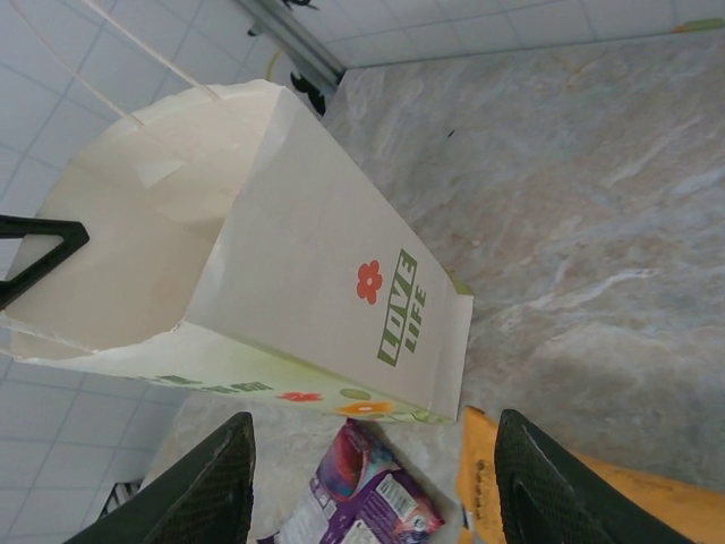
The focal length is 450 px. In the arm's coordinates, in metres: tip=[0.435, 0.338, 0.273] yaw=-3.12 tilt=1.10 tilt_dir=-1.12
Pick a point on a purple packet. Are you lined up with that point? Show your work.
Purple packet: at (360, 499)
Going straight down, the gripper lands at: (642, 480)
Offset right in the picture ~ -0.204 m
Offset up in the picture ~ -0.008 m
Picture right, in the arm's axes = (cos(yaw), sin(yaw)) = (cos(-3.12), sin(-3.12)) = (-1.000, -0.022)
Picture up, in the arm's axes = (-sin(yaw), cos(yaw)) = (0.022, -1.000)
Move = offset right * picture right + offset up * picture up = -0.204 * (-1.000, -0.022) + (-0.008) * (0.022, -1.000) = (0.204, 0.012) m
Target = tip + move = (0.435, 0.338) + (0.204, 0.012) = (0.639, 0.350) m
Distance to move = sqrt(0.204**2 + 0.012**2) = 0.204 m
Lined up (within 0.02 m)? 0.204 >= 0.02, so no
